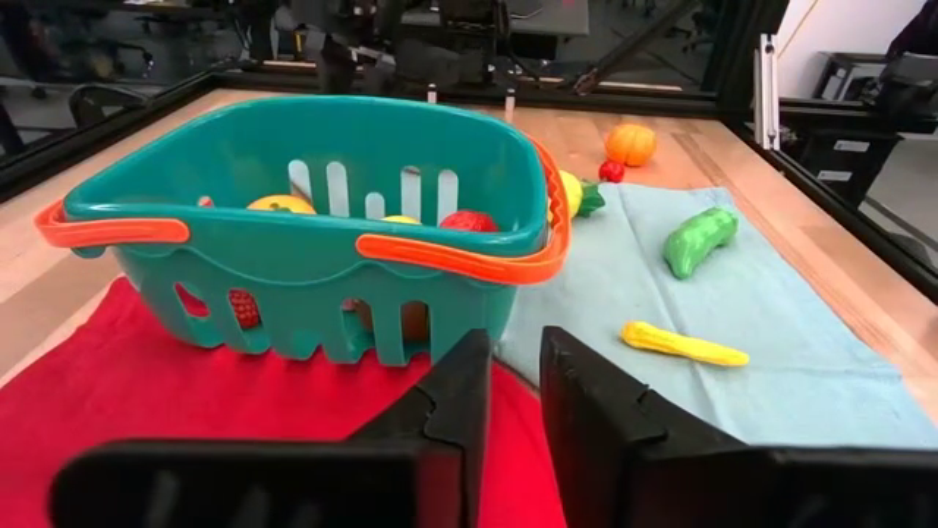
Which side of the gripper, from the camera's view, would an incorrect description put the red toy strawberry at <242, 301> on, left or right?
right
Someone who gets it right says the red toy strawberry at <242, 301> is on which side of the gripper in the camera view, right or left?
left
